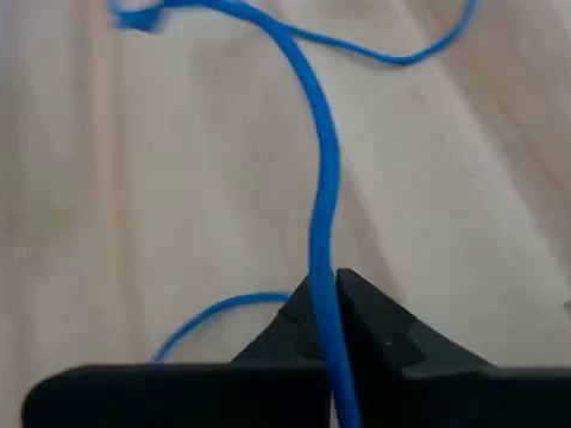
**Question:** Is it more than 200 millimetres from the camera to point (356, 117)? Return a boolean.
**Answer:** False

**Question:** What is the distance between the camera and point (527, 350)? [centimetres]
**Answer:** 10.7 centimetres

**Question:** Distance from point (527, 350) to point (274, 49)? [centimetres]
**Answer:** 13.6 centimetres

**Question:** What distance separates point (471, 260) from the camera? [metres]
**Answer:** 0.117 metres

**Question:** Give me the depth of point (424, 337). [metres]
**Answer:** 0.066 metres

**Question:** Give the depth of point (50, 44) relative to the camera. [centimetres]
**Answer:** 16.2 centimetres

